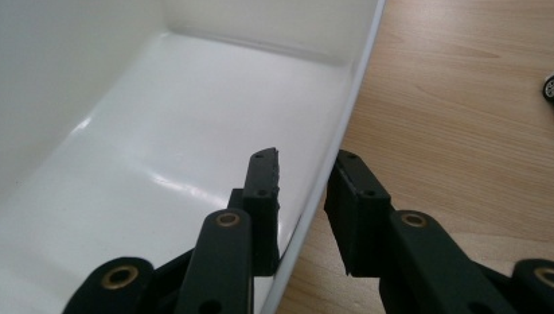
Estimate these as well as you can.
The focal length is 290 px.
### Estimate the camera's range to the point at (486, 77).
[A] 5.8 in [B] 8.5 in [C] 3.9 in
[B] 8.5 in

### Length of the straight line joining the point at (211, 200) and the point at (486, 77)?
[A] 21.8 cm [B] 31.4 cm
[A] 21.8 cm

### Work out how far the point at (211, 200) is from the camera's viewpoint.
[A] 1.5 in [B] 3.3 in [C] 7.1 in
[C] 7.1 in

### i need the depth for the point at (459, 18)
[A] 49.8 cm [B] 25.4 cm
[B] 25.4 cm

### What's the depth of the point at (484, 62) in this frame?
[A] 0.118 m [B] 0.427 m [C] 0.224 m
[C] 0.224 m

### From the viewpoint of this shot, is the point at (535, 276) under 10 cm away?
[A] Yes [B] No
[A] Yes

